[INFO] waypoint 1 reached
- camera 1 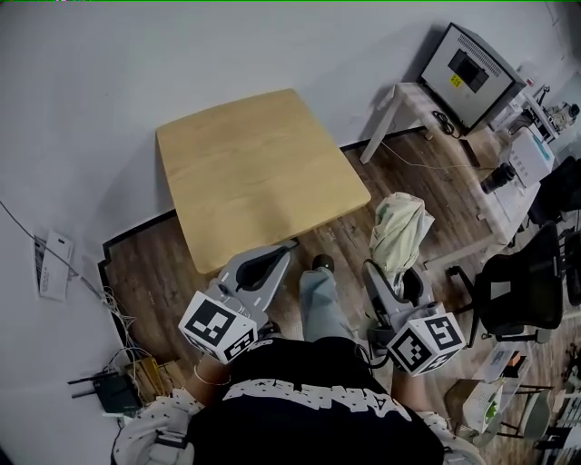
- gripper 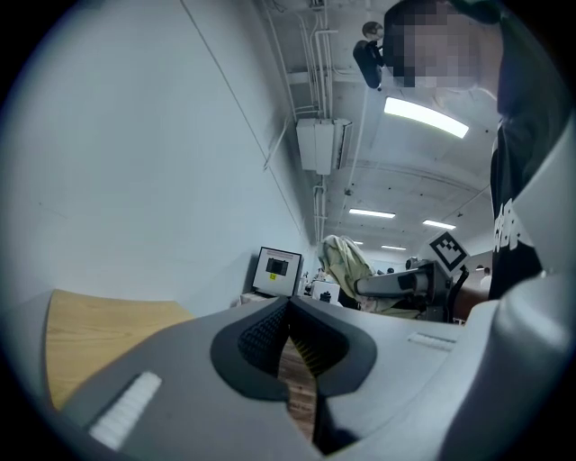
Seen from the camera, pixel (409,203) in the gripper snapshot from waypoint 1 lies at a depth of 3.4 metres.
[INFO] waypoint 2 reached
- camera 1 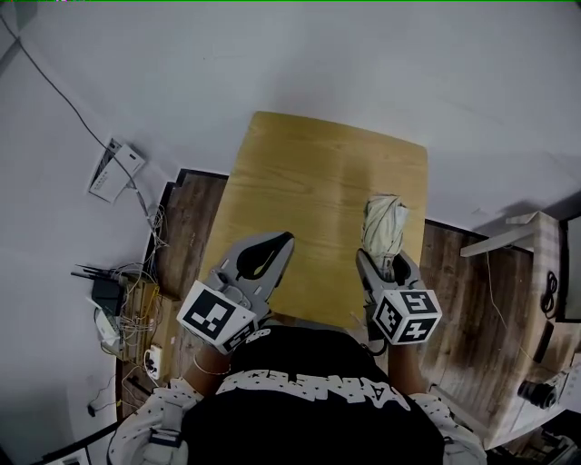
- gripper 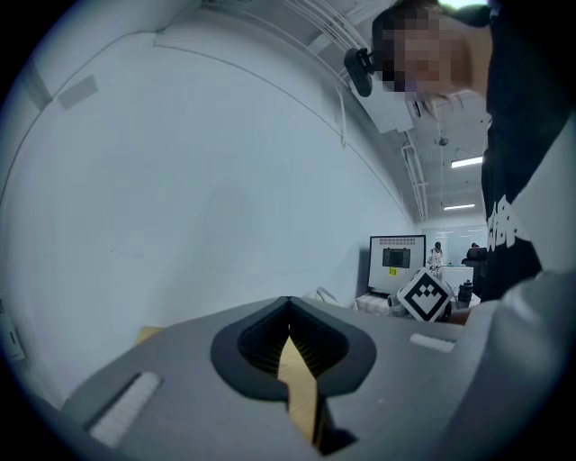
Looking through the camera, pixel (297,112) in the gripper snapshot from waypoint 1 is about 1.6 metres away.
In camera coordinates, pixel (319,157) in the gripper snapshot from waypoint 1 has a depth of 2.0 metres.
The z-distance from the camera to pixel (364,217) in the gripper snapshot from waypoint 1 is 5.0 metres.
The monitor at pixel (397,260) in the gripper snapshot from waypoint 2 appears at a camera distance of 0.8 metres.
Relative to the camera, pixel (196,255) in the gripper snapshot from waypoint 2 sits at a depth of 0.4 metres.
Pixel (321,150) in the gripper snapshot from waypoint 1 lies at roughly 1.9 metres from the camera.
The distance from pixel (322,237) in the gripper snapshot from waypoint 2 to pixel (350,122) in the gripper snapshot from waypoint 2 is 1.5 metres.
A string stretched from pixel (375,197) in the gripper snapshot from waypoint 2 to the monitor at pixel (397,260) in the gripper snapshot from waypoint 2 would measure 0.9 metres.
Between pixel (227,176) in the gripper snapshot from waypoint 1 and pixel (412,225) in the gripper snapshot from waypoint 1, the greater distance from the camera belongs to pixel (412,225) in the gripper snapshot from waypoint 1.
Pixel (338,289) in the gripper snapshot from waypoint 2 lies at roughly 0.9 metres from the camera.
